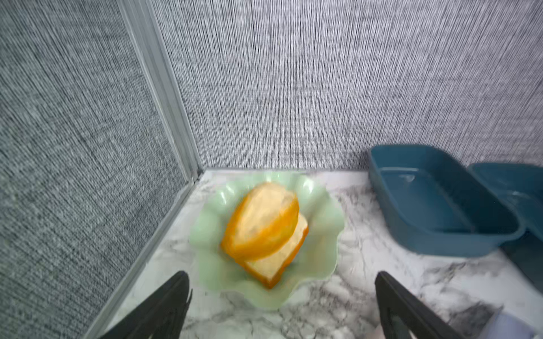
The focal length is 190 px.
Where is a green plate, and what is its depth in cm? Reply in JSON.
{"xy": [223, 276], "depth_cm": 22.9}
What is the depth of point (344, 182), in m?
0.417
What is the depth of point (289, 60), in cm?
39.7
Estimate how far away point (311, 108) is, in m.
0.448
